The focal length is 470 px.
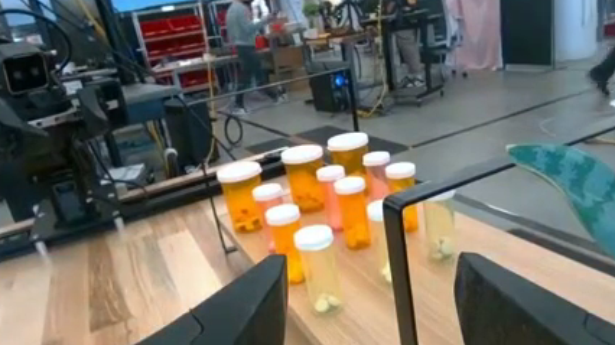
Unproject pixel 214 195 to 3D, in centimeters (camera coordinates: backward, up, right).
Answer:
(-78.9, -3.9, -15.2)

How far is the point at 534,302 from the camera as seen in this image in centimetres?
7.7

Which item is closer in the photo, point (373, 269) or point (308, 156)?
point (373, 269)

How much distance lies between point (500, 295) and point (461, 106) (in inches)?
155.52

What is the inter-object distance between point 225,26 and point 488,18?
94.91 inches

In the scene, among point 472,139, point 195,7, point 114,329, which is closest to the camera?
point 114,329

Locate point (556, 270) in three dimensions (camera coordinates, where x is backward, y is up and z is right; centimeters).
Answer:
(-33.3, -7.1, 18.0)

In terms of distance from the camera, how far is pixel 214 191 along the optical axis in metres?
0.799

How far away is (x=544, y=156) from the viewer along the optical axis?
10.2cm

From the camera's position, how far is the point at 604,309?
0.289 meters

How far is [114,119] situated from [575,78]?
425.6cm

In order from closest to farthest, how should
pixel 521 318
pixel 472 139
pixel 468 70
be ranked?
pixel 521 318 < pixel 472 139 < pixel 468 70

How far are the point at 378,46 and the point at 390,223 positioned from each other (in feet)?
13.721

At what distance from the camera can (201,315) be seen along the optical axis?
7.6 cm

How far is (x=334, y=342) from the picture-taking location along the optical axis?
0.309 meters

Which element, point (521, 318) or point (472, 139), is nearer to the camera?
point (521, 318)

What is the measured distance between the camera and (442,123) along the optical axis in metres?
3.376

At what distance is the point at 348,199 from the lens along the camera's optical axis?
0.451 meters

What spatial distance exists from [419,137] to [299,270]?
287.8 cm

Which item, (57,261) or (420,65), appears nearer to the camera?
(57,261)

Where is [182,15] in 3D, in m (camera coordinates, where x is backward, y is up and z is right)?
(-4.029, 1.295, -1.027)

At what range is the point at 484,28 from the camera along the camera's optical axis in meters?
4.465

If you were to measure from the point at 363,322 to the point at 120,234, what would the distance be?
0.485m
